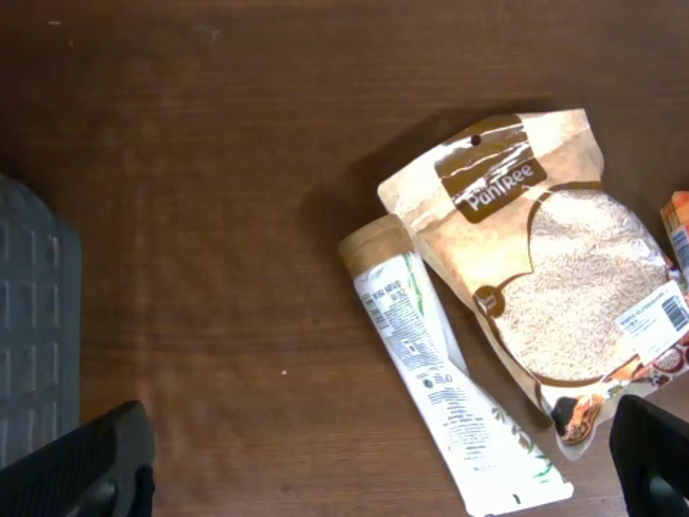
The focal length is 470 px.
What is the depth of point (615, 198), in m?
0.33
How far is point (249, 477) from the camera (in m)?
0.33
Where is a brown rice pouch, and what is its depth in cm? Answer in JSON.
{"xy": [544, 253], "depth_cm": 33.0}
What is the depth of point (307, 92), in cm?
36.2
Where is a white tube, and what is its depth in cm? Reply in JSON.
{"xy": [508, 480], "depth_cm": 30.1}
